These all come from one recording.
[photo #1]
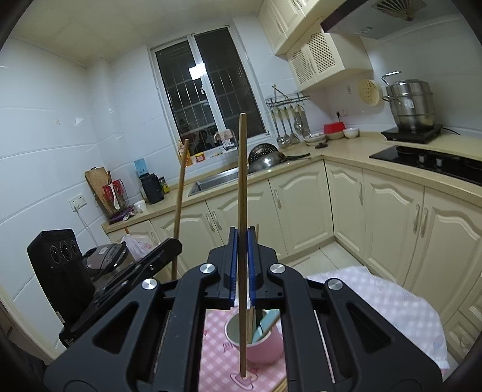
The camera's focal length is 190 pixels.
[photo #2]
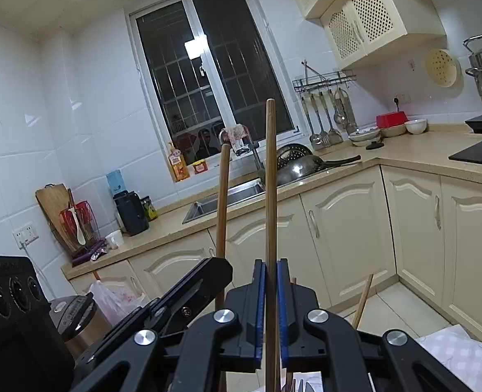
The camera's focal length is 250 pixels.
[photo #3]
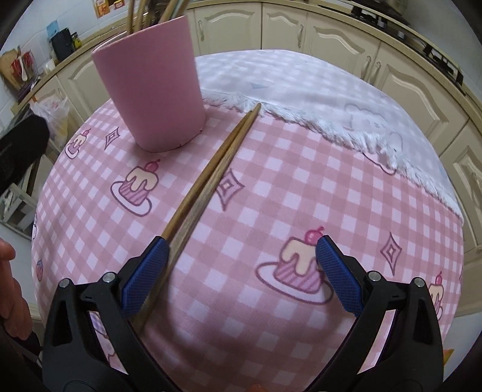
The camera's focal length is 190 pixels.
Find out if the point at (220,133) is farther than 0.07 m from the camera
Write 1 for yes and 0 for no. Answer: 1
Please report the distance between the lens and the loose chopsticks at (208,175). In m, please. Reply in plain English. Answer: The range from the camera to the loose chopsticks at (208,175) is 0.14 m.
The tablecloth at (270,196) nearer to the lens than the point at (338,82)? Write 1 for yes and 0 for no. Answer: 1
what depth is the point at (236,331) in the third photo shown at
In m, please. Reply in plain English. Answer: The range from the camera to the point at (236,331) in the third photo shown is 0.09 m.
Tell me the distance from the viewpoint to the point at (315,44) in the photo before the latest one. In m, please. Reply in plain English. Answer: The z-distance from the camera to the point at (315,44) in the photo before the latest one is 1.49 m.
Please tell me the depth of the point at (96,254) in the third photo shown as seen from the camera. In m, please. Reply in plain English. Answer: The point at (96,254) in the third photo shown sits 0.11 m from the camera.
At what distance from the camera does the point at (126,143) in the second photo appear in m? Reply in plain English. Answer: The distance from the camera to the point at (126,143) in the second photo is 1.53 m.
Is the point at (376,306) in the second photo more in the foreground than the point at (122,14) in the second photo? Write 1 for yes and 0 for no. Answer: 1
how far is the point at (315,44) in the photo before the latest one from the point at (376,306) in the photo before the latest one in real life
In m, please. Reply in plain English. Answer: The Euclidean distance from the point at (376,306) in the photo before the latest one to the point at (315,44) in the photo before the latest one measures 1.72 m.
